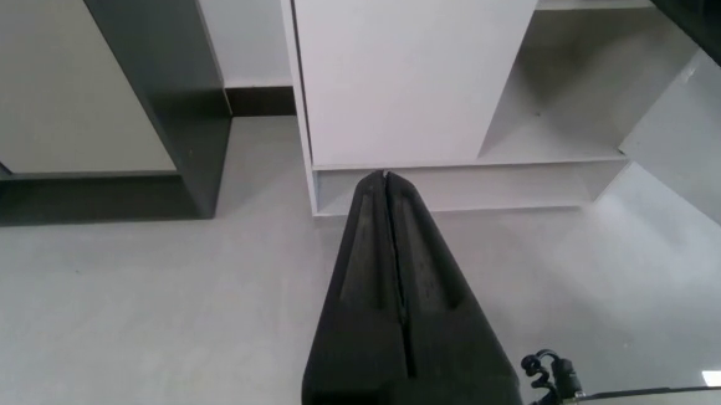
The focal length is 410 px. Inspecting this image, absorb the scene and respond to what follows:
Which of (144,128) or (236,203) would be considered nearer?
(144,128)

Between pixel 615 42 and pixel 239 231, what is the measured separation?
2.136 feet

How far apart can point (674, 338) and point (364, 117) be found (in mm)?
564

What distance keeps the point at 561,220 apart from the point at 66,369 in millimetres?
792

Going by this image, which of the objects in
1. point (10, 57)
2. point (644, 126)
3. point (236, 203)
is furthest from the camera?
point (236, 203)

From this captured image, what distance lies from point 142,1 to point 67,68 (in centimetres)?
11.5

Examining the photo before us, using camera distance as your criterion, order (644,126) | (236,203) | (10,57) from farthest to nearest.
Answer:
1. (236,203)
2. (644,126)
3. (10,57)

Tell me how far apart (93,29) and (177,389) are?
0.455m

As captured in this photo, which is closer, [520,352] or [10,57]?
[10,57]

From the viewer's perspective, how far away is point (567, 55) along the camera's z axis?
0.699m

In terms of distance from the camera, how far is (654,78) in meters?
0.537

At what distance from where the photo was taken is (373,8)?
396 mm

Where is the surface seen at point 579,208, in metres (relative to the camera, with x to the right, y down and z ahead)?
(0.377, 0.009, 0.703)

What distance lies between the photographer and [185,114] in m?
0.581

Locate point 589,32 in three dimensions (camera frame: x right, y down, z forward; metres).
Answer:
(0.376, -0.278, 0.667)

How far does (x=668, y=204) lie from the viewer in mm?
720

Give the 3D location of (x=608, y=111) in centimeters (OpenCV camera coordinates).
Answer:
(38.2, -14.1, 62.8)

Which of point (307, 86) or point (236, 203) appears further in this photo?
point (236, 203)

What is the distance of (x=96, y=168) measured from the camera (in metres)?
0.554

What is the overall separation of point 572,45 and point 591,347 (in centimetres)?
49.4

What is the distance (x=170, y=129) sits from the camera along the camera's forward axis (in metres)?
0.528

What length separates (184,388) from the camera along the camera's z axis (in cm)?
54.8

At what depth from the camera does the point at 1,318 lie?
0.584 metres
